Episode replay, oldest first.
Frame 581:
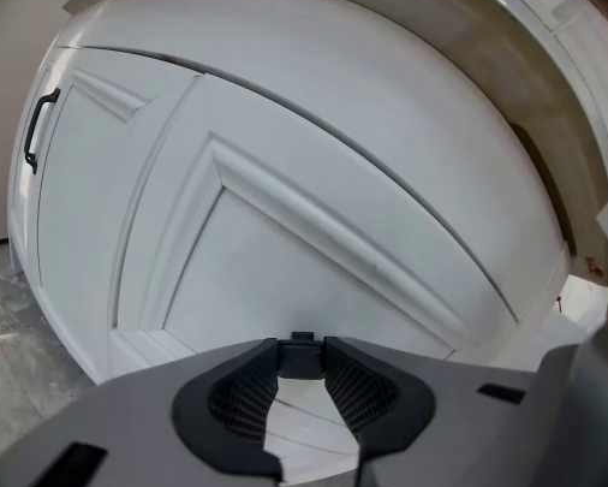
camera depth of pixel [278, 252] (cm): 12.0
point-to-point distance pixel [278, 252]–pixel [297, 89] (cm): 10.6
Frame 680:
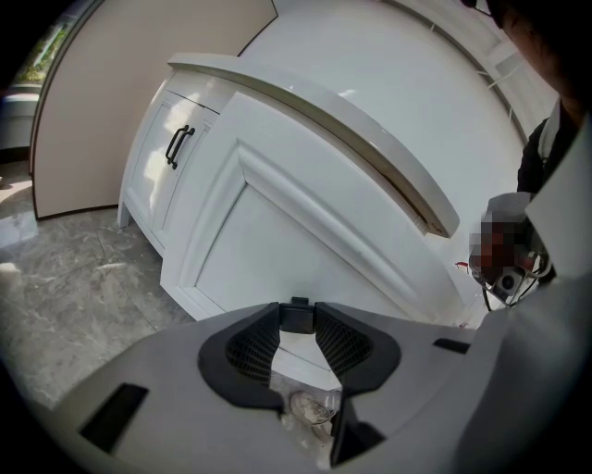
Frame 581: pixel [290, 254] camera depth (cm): 12.0
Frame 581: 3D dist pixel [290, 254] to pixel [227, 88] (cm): 12.3
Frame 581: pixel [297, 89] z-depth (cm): 9.3
